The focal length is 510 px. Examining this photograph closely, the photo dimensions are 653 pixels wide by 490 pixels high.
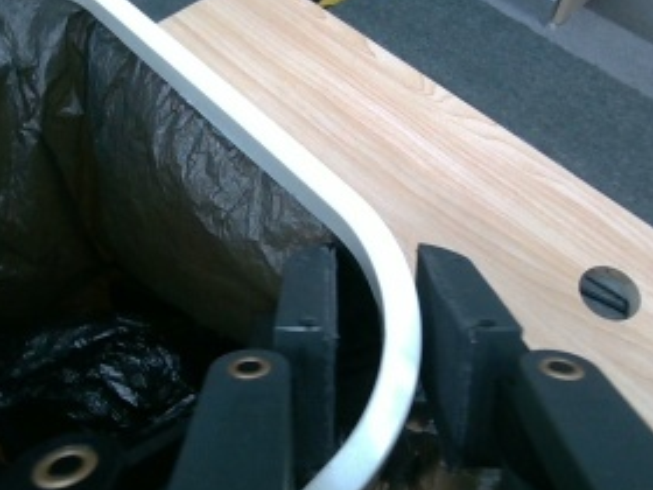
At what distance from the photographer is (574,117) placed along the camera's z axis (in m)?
1.323

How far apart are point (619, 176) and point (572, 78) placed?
0.339 m

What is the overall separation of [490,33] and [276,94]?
3.904 feet

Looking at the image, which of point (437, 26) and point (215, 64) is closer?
point (215, 64)

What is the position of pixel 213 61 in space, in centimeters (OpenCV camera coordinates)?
(-12.4, -20.0, 55.8)

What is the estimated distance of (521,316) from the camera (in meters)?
0.405

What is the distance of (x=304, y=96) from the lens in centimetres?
53.1

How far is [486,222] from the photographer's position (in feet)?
1.479

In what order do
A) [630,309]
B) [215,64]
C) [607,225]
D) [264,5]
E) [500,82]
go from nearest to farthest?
[630,309], [607,225], [215,64], [264,5], [500,82]

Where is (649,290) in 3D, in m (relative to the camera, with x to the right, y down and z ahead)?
(0.269, 0.038, 0.416)

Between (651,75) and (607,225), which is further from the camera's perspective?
(651,75)

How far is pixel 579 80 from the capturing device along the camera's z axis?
139.0cm

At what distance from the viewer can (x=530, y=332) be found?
0.398m

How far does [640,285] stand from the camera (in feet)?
1.370

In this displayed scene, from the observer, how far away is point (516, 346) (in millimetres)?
72

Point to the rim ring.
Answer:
[222, 127]

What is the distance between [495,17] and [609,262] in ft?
4.363

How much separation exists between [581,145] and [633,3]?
63.5 centimetres
